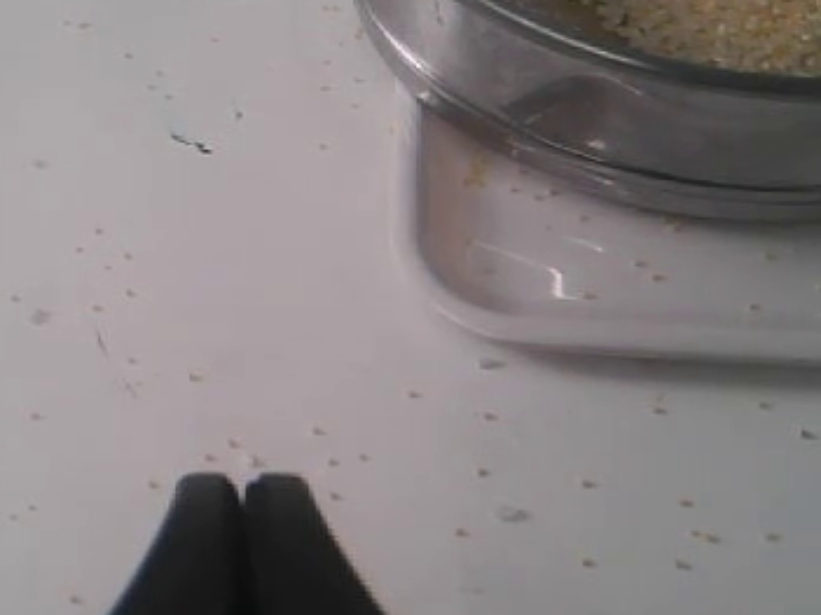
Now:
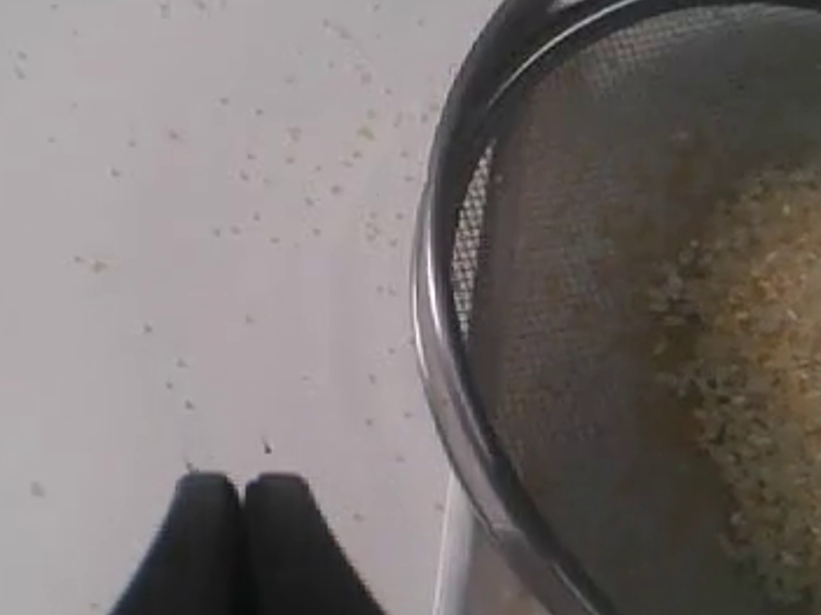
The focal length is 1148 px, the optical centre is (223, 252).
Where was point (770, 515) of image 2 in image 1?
[676, 57]
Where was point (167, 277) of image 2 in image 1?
[144, 24]
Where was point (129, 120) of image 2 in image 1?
out of view
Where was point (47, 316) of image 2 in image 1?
[44, 58]
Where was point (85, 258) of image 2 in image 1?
[73, 21]
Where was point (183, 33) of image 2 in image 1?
out of view
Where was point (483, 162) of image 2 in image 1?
out of view
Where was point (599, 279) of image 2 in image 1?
out of view
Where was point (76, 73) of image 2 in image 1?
out of view
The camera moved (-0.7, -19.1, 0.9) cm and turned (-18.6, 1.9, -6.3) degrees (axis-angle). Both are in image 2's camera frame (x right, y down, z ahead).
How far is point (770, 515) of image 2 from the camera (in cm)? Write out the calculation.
In image 1: (676, 57)
Lens distortion: small
With the camera's turn undone = (676, 57) rotated by (18.6, -1.9, 6.3) degrees = (721, -301)
Disparity in y = -301 - 515 = -816 px
Pixels from centre = -301 - 252 = -553 px
Depth = (focal length · move down - pixels from centre · move ahead) / disparity = (1148 · (-19.1) - (-553) · 0.9) / (-816) = (-21926.8 - (-497.7)) / (-816) = -21429.1 / (-816) = 26.3 cm
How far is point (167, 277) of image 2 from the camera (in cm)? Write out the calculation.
In image 1: (144, 24)
Lens distortion: small
With the camera's turn undone = (144, 24) rotated by (18.6, -1.9, 6.3) degrees = (144, -418)
Disparity in y = -418 - 277 = -695 px
Pixels from centre = -418 - 252 = -670 px
Depth = (focal length · move down - pixels from centre · move ahead) / disparity = (1148 · (-19.1) - (-670) · 0.9) / (-695) = (-21926.8 - (-603)) / (-695) = -21323.8 / (-695) = 30.7 cm
